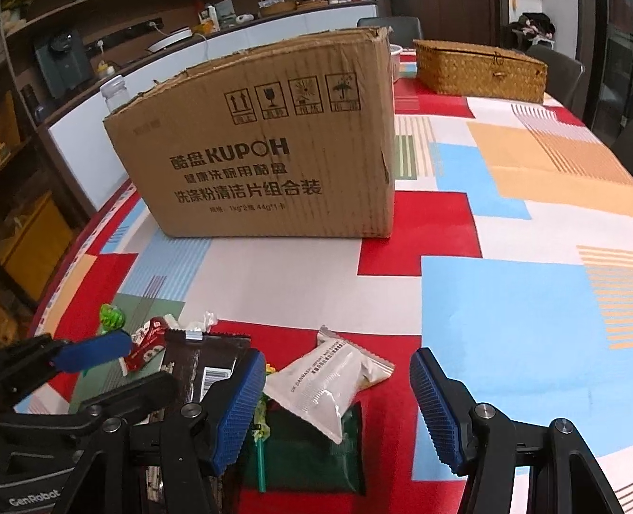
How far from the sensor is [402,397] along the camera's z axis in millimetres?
146

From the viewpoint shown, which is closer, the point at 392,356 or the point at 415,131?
the point at 392,356

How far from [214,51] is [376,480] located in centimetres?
186.8

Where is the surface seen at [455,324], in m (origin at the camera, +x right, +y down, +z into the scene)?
(0.088, 0.043, 0.168)

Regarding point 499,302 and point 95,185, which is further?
point 95,185

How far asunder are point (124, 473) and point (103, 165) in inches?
44.91

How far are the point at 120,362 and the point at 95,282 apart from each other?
0.470 feet

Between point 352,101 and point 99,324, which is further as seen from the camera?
point 99,324

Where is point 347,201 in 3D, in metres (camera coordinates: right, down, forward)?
(0.021, -0.039, 0.202)

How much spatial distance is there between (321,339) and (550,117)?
541mm

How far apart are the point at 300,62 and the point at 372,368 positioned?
17.2cm

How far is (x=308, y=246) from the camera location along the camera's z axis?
0.787ft

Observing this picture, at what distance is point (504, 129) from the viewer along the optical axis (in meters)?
0.326

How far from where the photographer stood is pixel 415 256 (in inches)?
8.31

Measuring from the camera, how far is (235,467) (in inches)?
5.11

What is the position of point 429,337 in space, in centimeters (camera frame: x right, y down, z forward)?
(6.9, 4.9, 16.7)

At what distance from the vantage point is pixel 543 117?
35.2 cm

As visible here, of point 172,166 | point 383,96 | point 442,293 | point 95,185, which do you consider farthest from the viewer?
point 95,185

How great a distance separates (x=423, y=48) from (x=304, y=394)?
0.595 m

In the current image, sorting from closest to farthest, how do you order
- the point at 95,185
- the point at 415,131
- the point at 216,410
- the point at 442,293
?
1. the point at 216,410
2. the point at 442,293
3. the point at 415,131
4. the point at 95,185

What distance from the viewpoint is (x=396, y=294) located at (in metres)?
0.193

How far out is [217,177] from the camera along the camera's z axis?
0.210 m

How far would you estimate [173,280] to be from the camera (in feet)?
0.821
